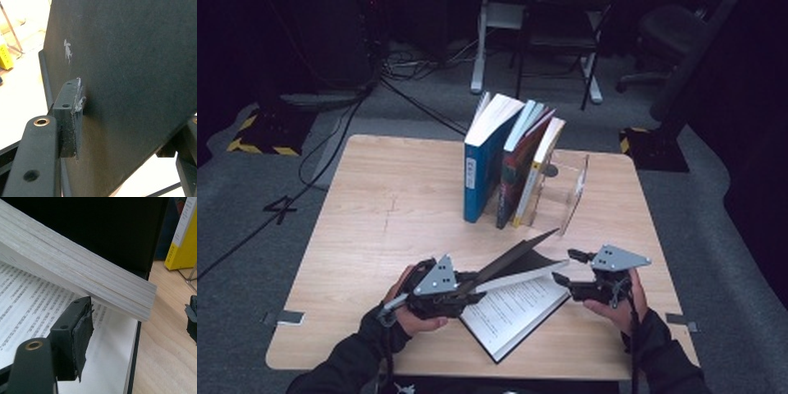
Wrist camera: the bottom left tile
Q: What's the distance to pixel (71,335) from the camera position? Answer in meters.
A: 0.067 m
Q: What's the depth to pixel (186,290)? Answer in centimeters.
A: 22.1 cm
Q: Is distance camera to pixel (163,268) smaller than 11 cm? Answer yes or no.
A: no
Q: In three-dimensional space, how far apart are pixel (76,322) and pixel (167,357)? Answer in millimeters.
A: 127 mm
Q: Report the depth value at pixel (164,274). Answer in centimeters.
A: 24.3 cm
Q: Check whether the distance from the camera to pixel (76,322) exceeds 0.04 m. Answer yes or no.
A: yes
